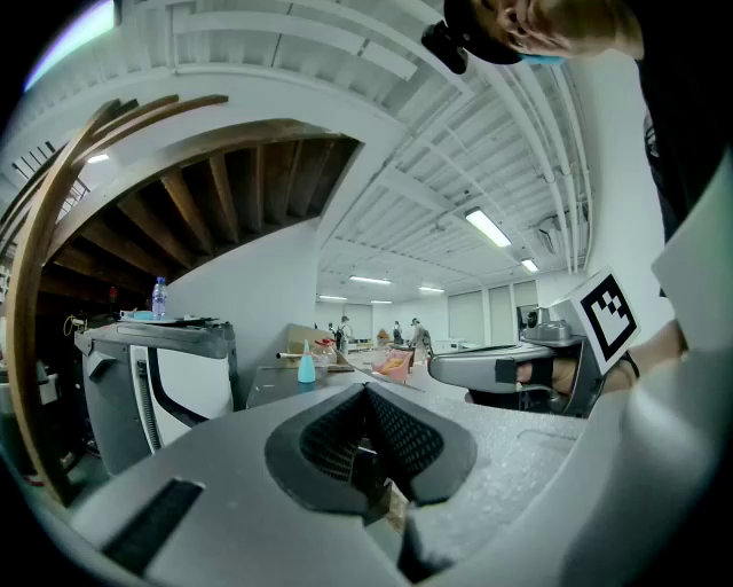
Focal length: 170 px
Prompt: Is the spot at column 284, row 315 nearer to the point the photo was taken from than the spot at column 482, row 327? Write 1 for yes and 0 for no.
Response: 1

Prompt: The spot at column 518, row 240 closer than 20 feet to the lens? Write 1 for yes and 0 for no.
Response: 1

Prompt: Which is nearer to the camera, would you say: the spot at column 215, row 343 or the spot at column 237, row 290?
Response: The spot at column 215, row 343.

